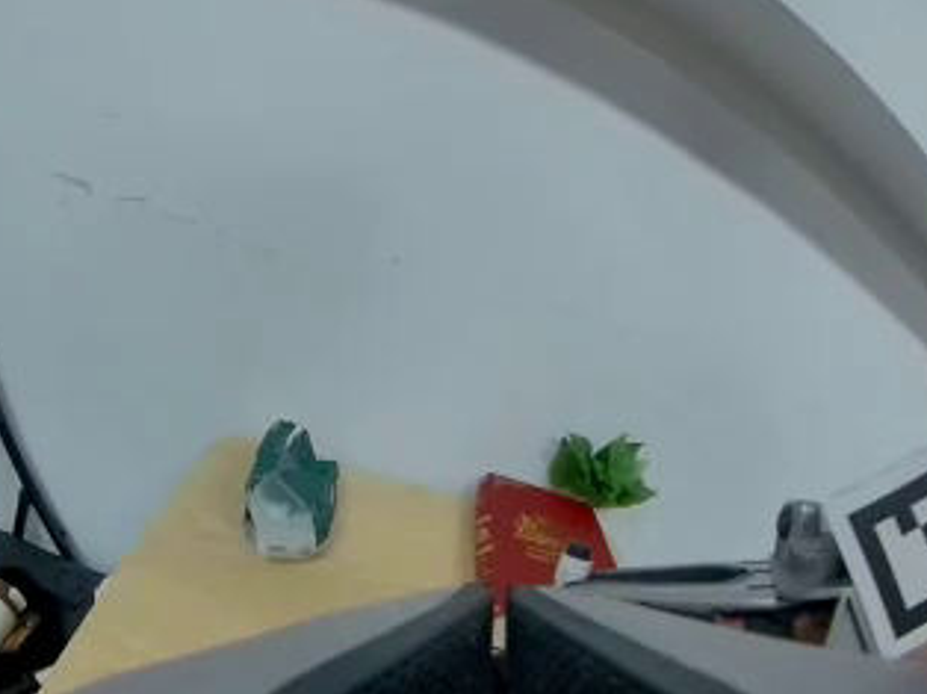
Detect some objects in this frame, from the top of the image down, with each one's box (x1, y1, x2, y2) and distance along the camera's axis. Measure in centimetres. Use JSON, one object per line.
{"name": "green tissue pack", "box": [245, 419, 340, 561], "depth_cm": 39.1}
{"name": "green plant", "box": [549, 434, 655, 508], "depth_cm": 67.1}
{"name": "red book", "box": [475, 475, 617, 614], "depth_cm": 55.6}
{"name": "white bottle", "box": [552, 543, 593, 588], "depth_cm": 21.8}

